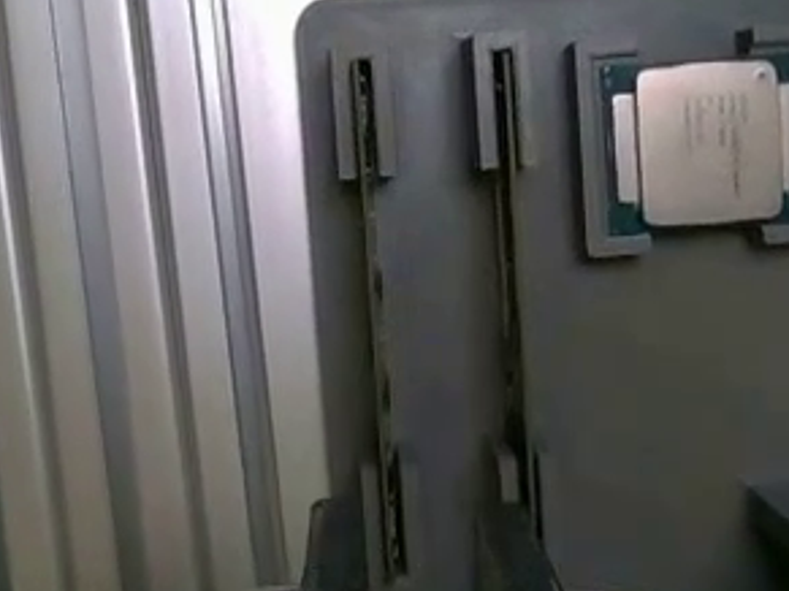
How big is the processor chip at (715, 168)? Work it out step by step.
Actual span ≈ 4.2 cm
Edge pixels: (708, 65), (720, 224)
Apparent span = √((720 - 708)² + (224 - 65)²) = 159 px
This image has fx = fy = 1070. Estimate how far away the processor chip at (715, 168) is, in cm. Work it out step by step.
Depth = focal length × actual span / apparent span = 1070 × 4.2 / 159 = 28.3 cm
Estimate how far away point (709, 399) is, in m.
0.30
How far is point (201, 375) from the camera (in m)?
0.30
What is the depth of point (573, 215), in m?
0.29
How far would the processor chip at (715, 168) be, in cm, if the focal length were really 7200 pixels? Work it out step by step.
Depth = focal length × actual span / apparent span = 7200 × 4.2 / 159 = 190.2 cm
